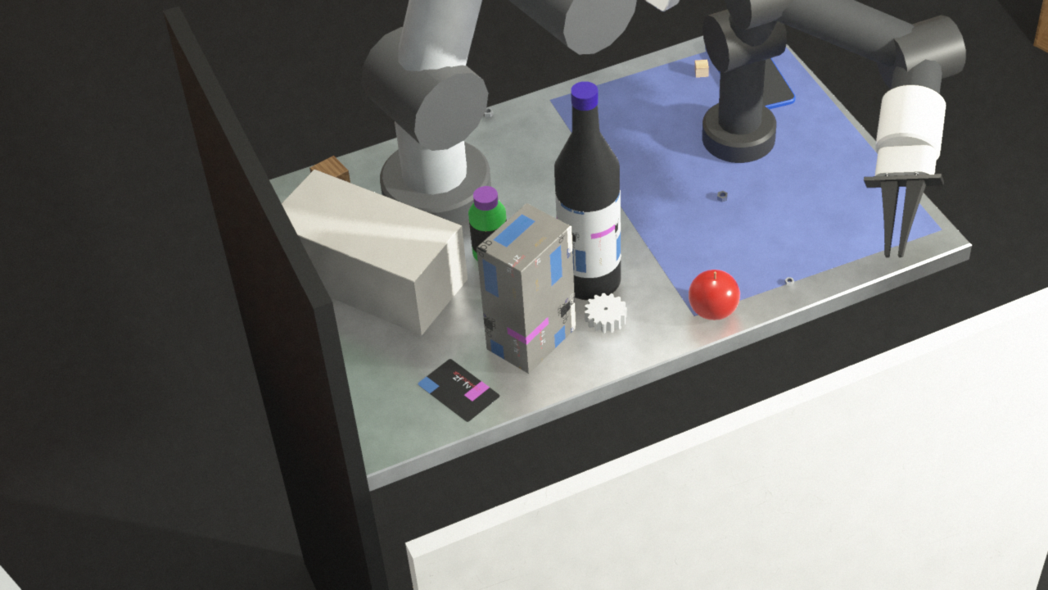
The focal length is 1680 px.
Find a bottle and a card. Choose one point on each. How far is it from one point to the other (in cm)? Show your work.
Bottle: pixel (589, 198), depth ≈ 193.4 cm
Card: pixel (458, 390), depth ≈ 197.0 cm
Offset across the image ≈ 26.9 cm
Depth offset = 197.0 - 193.4 = 3.6 cm
Straight-line distance = √(offset across the image² + depth offset²) = √(26.9² + 3.6²) = 27.1 cm
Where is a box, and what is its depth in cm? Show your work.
Pixel: (527, 287)
Edge pixels: (522, 207), (529, 372)
Apparent size = √((529 - 522)² + (372 - 207)²) = 165 px
True size ≈ 19.8 cm
Depth = focal length × true size / apparent size = 1680 × 19.8 / 165 = 201.6 cm
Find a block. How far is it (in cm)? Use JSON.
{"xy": [701, 68], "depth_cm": 232.4}
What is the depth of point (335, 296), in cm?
207.5
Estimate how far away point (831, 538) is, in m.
1.929
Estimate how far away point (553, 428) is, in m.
3.024
